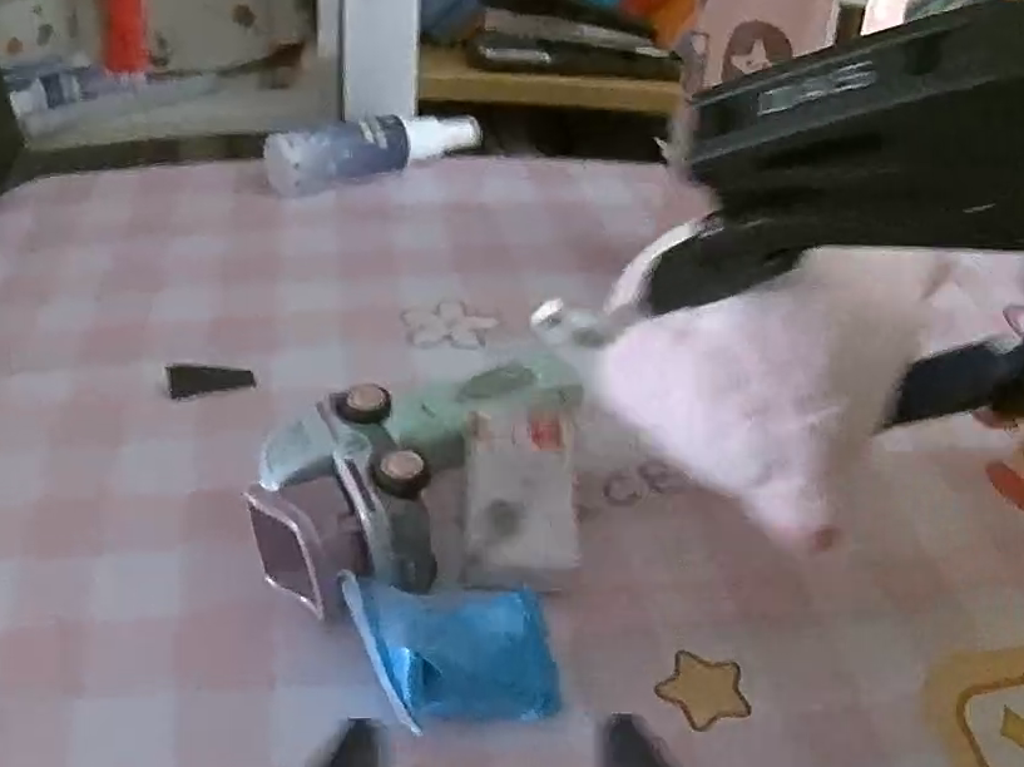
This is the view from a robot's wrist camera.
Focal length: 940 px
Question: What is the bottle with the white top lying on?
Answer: It is lying on a pink and white checked surface.

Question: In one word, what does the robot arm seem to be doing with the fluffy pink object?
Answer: Grasping

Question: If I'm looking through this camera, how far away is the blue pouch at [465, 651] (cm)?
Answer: 21.8

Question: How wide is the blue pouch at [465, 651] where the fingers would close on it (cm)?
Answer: 4.4

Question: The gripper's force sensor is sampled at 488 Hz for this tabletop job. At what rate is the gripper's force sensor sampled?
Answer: It is sampled at 488 Hz.

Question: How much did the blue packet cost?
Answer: The photo can't tell us what it cost.

